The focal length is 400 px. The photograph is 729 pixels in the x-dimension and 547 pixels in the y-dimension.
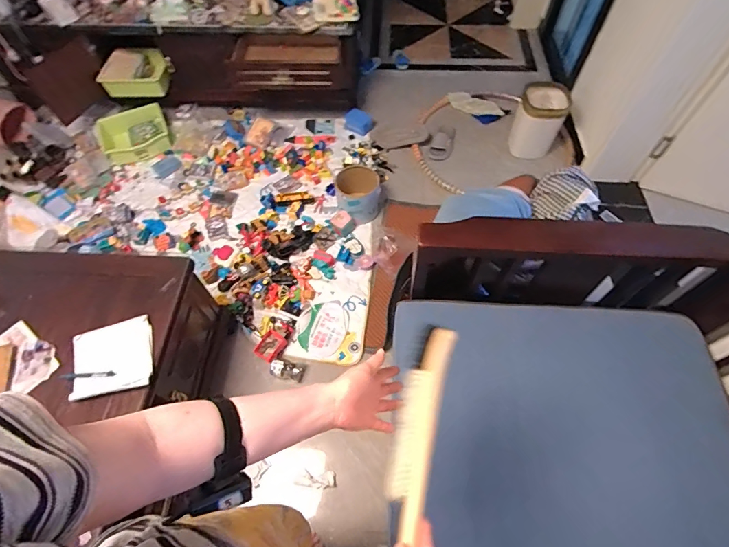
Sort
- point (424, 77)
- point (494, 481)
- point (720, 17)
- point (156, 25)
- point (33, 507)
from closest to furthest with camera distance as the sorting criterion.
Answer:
point (33, 507)
point (494, 481)
point (720, 17)
point (156, 25)
point (424, 77)

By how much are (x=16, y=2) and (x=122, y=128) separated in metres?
0.642

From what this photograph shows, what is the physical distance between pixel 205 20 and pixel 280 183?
0.851 metres

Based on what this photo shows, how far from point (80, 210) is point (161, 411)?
1.974m

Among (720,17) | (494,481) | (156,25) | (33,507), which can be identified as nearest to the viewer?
(33,507)

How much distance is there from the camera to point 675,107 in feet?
5.684

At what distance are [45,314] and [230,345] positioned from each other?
0.608 metres

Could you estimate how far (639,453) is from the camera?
1.123m

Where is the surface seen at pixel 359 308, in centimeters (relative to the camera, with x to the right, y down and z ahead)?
(-2.1, 14.7, 170.2)

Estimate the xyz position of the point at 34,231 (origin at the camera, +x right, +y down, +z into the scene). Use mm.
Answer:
(-1479, -190, 1792)

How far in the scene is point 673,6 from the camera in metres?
1.519

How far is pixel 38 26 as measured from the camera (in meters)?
1.847

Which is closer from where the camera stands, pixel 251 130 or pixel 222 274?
pixel 222 274

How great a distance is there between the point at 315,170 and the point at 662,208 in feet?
5.623

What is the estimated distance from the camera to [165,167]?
2138mm

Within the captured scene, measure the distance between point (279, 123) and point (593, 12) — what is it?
1.878 m

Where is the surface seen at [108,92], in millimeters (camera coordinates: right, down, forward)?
(-1349, -953, 2107)

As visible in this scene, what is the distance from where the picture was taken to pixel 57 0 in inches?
69.79

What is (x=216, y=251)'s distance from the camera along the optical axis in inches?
72.43

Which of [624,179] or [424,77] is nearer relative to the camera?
[624,179]

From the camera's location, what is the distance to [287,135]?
230.3cm

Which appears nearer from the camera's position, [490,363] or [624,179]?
[490,363]

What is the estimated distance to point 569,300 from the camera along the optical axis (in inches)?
48.98
